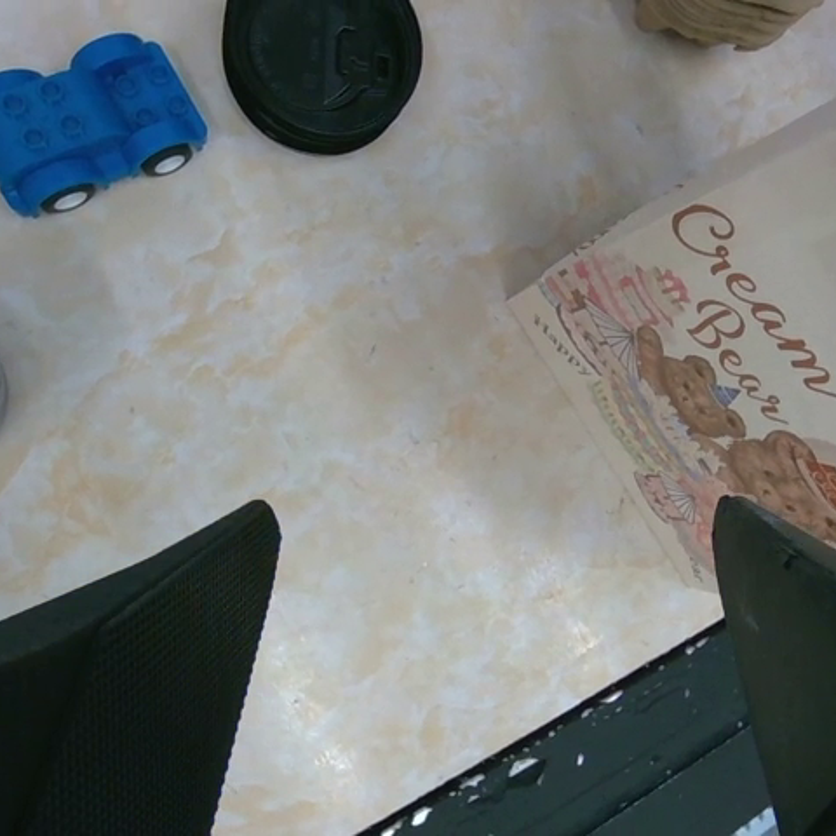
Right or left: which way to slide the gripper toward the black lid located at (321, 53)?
Left

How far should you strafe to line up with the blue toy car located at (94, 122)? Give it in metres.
0.179 metres to the left

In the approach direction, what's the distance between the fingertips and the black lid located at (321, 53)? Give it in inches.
11.4 inches

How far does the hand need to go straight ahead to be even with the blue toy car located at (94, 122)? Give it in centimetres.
23.4 centimetres

